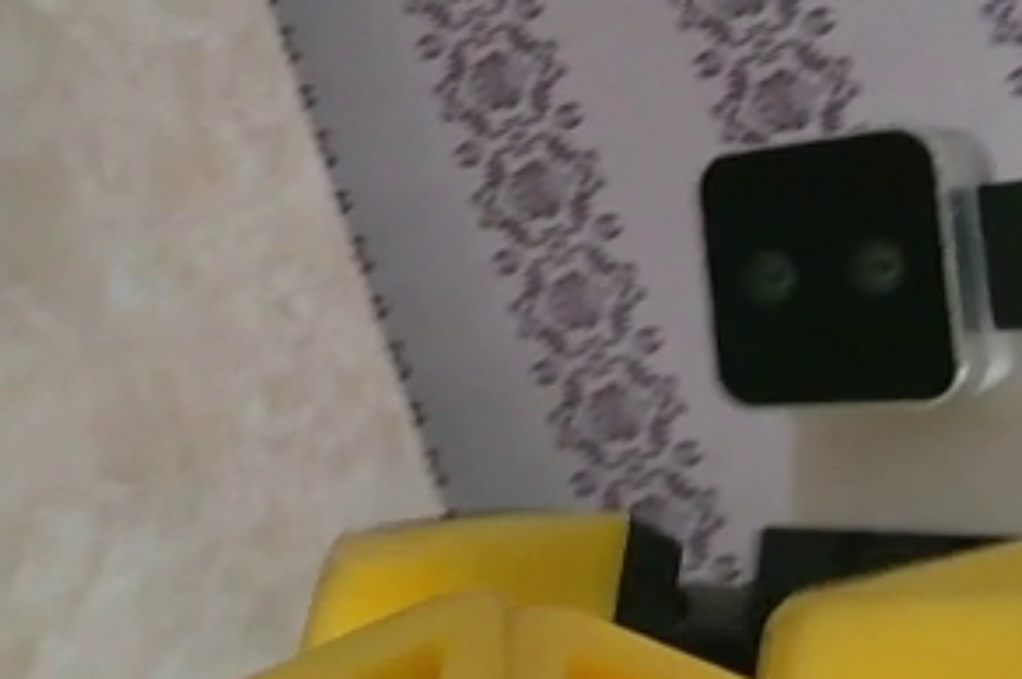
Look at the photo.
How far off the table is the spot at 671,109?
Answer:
Its height is 15.0 cm.
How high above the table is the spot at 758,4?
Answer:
Its height is 20.8 cm.
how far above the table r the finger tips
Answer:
I'd estimate 23.5 cm.
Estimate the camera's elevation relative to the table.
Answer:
It's 27.5 cm up.
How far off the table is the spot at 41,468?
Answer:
It's 0.0 cm up.
